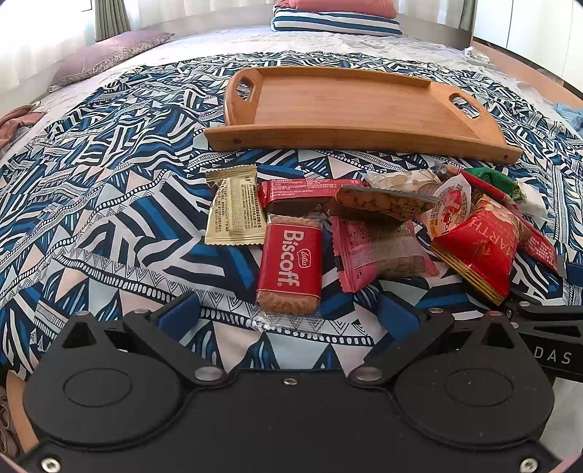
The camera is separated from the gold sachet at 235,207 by 17.9 centimetres.
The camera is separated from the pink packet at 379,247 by 15.0 centimetres.
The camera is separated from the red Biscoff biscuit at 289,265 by 15.1 centimetres.
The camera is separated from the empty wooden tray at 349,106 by 32.3 centimetres.
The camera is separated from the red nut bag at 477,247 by 13.9 centimetres.
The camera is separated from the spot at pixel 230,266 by 15.5 centimetres.
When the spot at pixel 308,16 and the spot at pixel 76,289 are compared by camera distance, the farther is the spot at pixel 308,16.
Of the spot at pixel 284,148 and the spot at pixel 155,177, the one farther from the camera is the spot at pixel 284,148.
